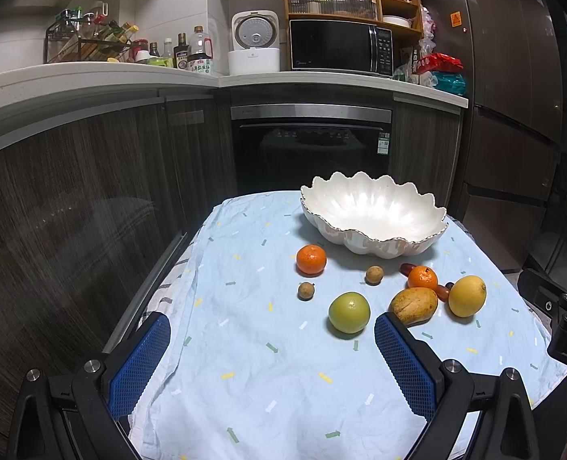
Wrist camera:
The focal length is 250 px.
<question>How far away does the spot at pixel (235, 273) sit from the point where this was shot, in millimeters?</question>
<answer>The spot at pixel (235, 273) sits about 361 millimeters away.</answer>
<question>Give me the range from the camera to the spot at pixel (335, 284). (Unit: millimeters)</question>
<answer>Estimated at 345 millimeters.</answer>
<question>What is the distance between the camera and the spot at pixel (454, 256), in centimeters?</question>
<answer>Around 38.4 centimeters.</answer>
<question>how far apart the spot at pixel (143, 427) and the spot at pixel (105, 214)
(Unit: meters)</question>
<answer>~0.293 meters</answer>
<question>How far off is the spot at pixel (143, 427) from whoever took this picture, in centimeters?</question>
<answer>I'd say 14.9 centimeters.</answer>
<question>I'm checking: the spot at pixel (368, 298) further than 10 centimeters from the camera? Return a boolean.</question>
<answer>True</answer>
